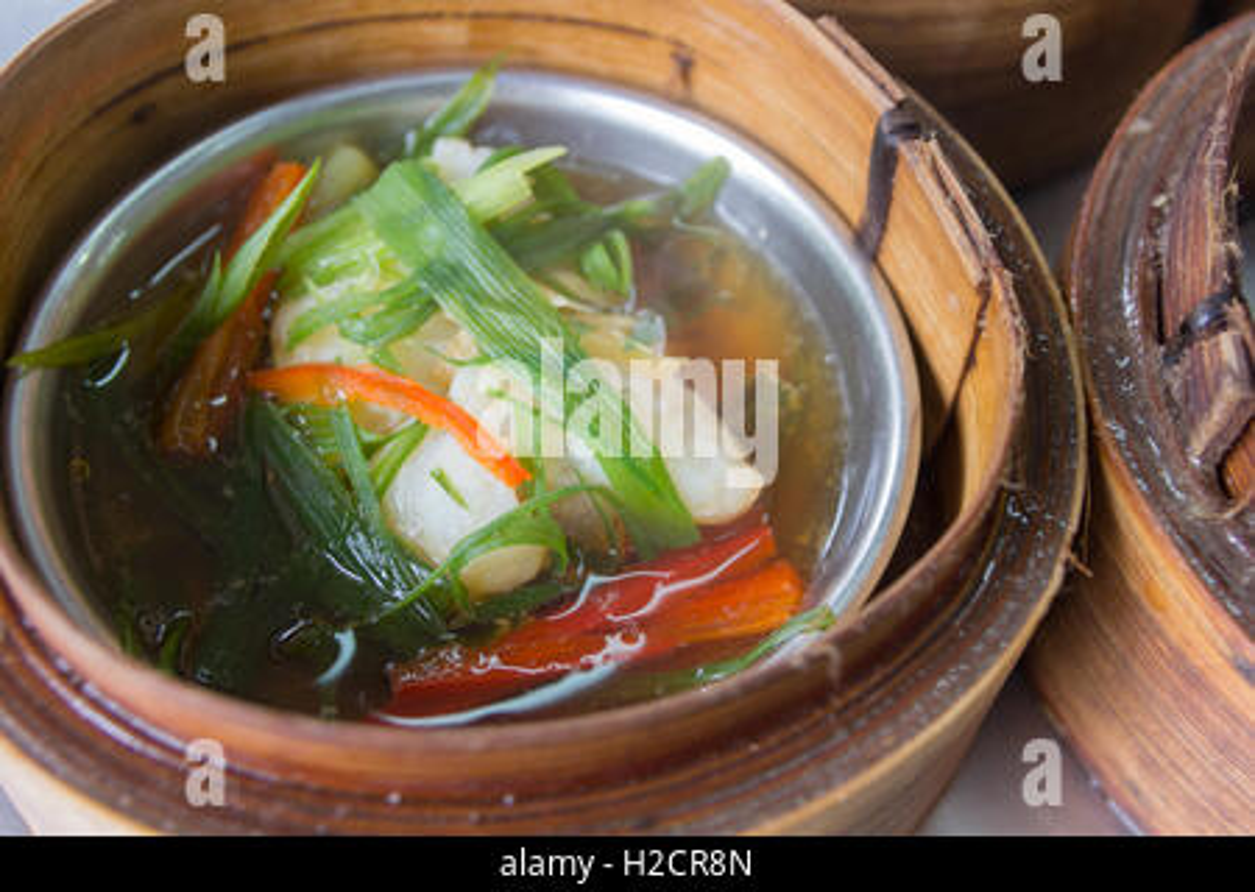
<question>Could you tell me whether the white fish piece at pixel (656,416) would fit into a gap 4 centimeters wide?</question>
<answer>Yes</answer>
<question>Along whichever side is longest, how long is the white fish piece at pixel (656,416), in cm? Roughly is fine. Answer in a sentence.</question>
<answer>The actual length of the white fish piece at pixel (656,416) is close to 4 centimeters.</answer>
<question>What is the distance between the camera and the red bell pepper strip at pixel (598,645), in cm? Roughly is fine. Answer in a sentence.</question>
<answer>The camera is separated from the red bell pepper strip at pixel (598,645) by 23 centimeters.</answer>
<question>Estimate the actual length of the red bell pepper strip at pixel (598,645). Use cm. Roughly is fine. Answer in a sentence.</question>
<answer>The physical length of the red bell pepper strip at pixel (598,645) comes to roughly 5 centimeters.</answer>
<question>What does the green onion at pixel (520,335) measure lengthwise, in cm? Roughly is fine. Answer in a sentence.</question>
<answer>At its longest, the green onion at pixel (520,335) measures roughly 6 centimeters.</answer>
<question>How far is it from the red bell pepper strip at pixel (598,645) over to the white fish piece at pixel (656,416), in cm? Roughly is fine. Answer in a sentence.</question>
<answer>The direct distance between the red bell pepper strip at pixel (598,645) and the white fish piece at pixel (656,416) works out to 3 centimeters.</answer>
